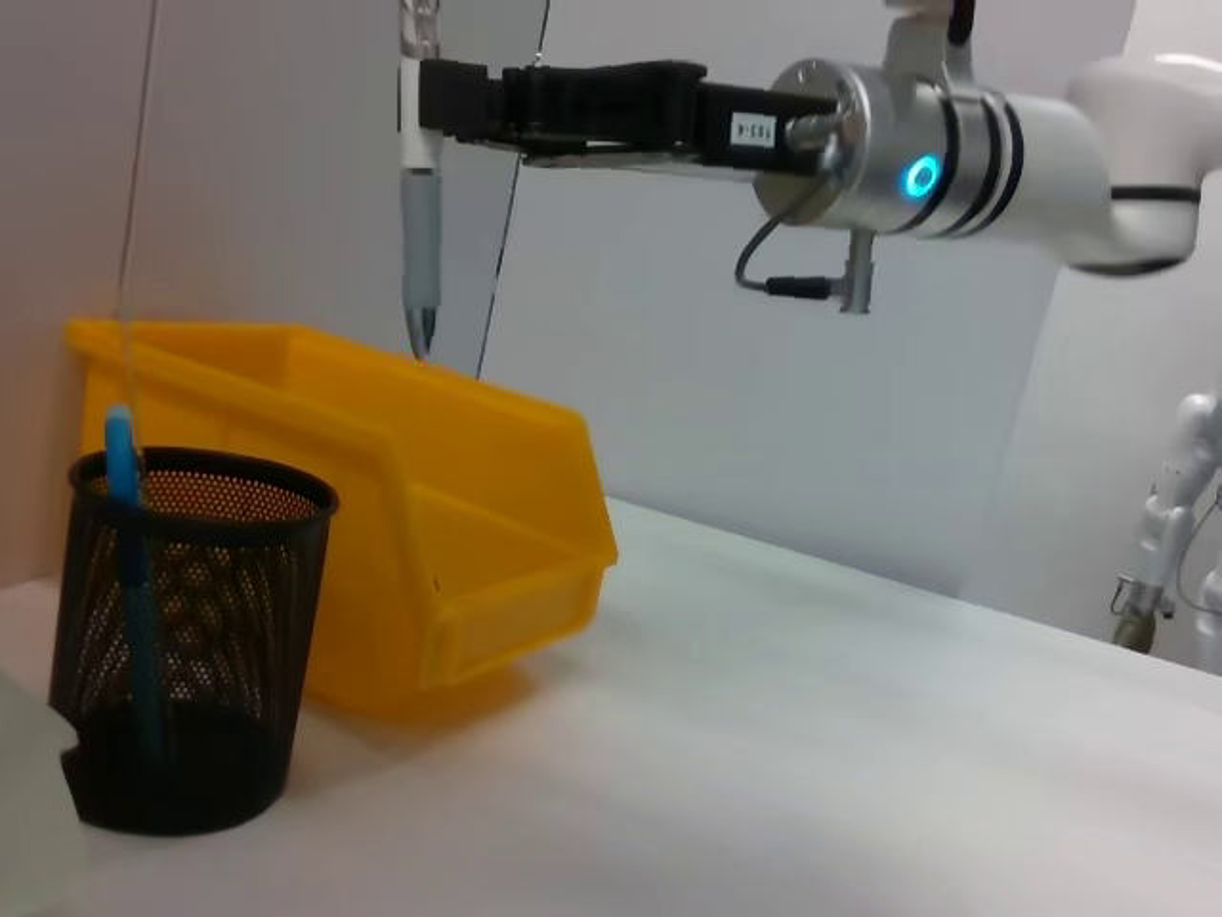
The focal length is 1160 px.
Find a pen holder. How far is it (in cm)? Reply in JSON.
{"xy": [188, 600], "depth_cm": 35.2}
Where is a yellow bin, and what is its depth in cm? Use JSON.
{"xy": [472, 543], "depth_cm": 56.2}
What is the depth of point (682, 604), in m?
0.684
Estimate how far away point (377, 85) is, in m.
0.673
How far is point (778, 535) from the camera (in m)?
0.868
